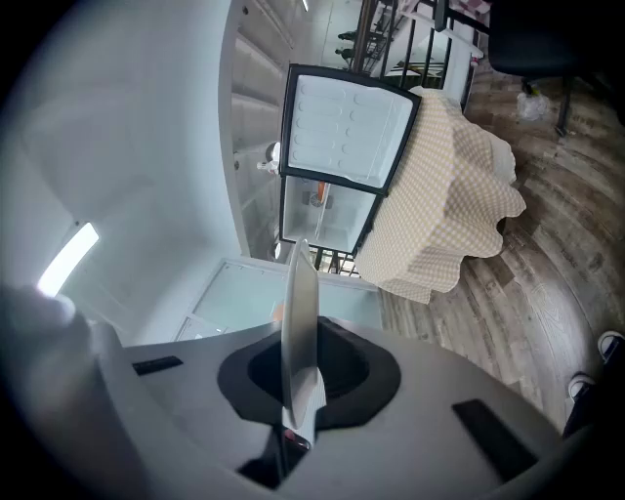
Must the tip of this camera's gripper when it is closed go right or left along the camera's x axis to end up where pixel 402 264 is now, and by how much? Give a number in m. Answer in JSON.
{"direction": "right", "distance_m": 0.292}

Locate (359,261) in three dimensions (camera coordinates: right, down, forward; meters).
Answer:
(0.274, 0.075, 0.886)

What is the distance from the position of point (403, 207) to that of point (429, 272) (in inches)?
9.51

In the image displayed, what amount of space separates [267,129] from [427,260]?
490.7cm

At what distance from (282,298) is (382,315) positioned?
135.4cm

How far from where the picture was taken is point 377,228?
68.8 centimetres

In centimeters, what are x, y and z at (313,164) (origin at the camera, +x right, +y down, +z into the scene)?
(-0.6, -32.2, 51.5)

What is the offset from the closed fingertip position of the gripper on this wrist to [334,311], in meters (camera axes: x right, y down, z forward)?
(0.247, 0.728, 1.663)

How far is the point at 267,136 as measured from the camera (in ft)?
11.70

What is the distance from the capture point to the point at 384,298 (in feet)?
6.20

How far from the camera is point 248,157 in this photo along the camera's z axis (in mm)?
3266

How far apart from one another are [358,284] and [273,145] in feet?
9.33

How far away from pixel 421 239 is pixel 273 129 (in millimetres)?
5031

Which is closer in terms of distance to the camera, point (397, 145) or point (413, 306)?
point (397, 145)

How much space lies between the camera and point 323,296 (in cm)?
189.4

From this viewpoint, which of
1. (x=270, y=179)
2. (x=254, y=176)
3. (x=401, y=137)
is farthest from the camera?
(x=270, y=179)

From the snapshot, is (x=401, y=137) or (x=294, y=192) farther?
(x=294, y=192)

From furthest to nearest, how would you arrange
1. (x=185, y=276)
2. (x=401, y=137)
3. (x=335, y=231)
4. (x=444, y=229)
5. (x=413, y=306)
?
(x=185, y=276) > (x=413, y=306) > (x=335, y=231) > (x=401, y=137) > (x=444, y=229)

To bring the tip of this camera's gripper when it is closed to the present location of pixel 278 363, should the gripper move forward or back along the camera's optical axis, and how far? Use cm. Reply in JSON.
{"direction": "back", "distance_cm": 3.3}

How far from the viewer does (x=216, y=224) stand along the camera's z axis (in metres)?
1.85

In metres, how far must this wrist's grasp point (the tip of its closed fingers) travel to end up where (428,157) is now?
0.52

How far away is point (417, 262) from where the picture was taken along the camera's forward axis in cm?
39.5

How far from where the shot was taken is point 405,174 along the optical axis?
0.46 meters

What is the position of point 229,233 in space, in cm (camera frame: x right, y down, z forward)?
(-124.5, -22.0, 194.3)

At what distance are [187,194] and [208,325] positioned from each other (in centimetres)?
168.3

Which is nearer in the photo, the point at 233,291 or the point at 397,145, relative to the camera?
the point at 397,145

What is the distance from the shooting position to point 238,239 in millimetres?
2000
